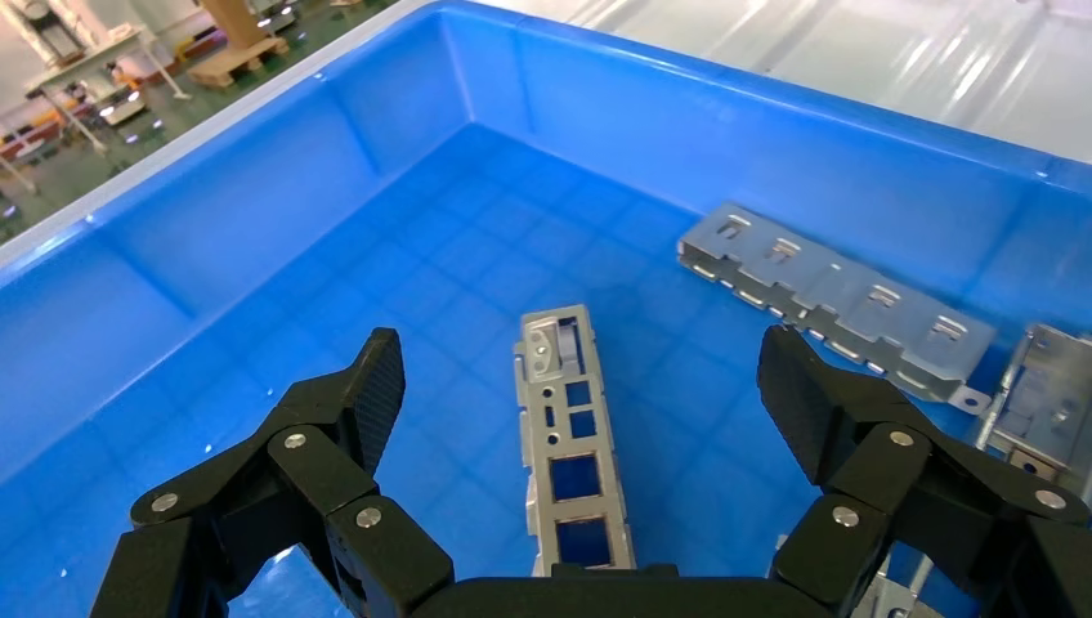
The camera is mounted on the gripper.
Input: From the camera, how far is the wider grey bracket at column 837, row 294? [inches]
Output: 8.4 inches.
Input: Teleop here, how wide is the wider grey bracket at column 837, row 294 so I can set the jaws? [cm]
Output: 3.5 centimetres.
